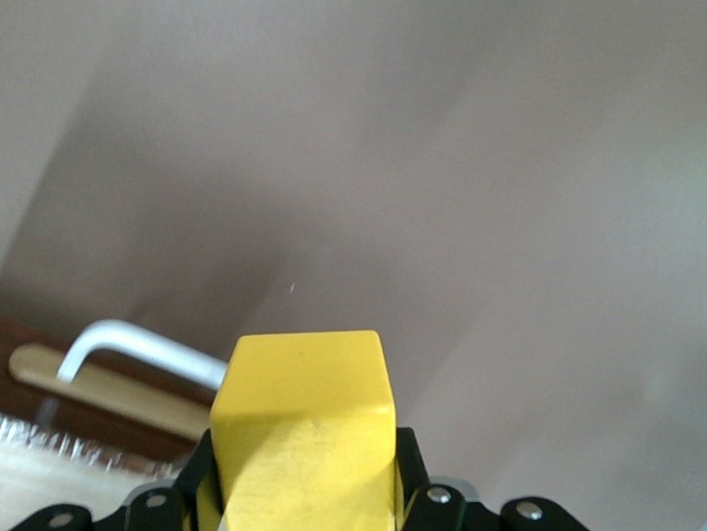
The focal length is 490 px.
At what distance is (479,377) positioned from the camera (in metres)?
0.47

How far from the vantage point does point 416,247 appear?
408mm

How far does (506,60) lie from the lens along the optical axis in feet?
1.23

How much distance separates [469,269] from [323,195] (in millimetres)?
145

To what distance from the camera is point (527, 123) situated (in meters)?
0.40

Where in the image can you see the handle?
[141, 350]

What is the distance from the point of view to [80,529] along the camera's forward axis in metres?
0.10

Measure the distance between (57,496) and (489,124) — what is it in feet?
1.25

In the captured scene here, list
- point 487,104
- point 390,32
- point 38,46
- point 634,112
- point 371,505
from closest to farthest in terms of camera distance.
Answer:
point 371,505, point 38,46, point 390,32, point 487,104, point 634,112

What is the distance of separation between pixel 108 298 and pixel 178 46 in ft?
0.61

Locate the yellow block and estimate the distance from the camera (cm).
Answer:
(305, 439), 12.6 cm

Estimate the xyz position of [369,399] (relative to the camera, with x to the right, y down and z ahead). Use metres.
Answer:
(0.004, 0.036, 0.129)

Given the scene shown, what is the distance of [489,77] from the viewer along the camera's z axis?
1.232 ft

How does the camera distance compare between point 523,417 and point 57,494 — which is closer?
point 57,494

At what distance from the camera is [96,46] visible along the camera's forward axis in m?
0.31

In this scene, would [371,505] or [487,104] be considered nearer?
[371,505]

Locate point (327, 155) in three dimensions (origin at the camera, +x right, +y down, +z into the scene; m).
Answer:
(-0.019, -0.082, 0.365)

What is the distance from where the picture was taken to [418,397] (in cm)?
46.0

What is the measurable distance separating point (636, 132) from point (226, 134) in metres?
0.34
